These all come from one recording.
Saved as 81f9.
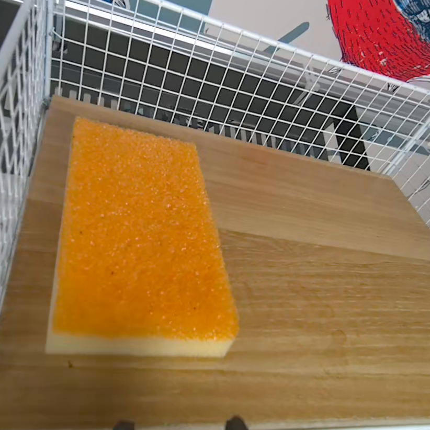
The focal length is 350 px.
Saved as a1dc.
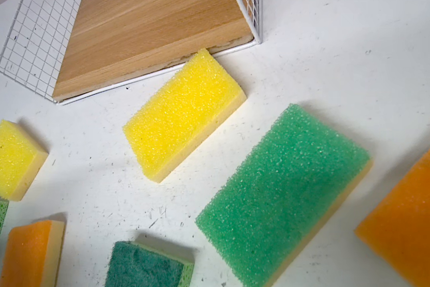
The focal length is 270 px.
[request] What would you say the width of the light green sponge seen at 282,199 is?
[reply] 2.7 in
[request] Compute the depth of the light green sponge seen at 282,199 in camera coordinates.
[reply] 7.3 in
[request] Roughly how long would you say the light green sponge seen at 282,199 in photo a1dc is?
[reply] 4.5 in
